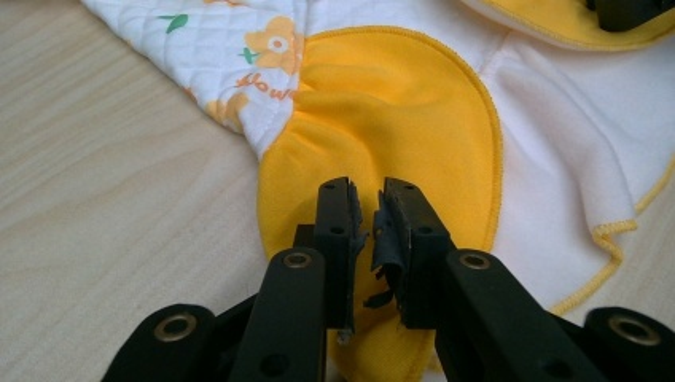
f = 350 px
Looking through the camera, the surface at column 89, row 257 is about 10.9cm away.
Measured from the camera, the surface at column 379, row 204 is 9.8cm away.
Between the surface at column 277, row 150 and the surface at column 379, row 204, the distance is 3.7cm.
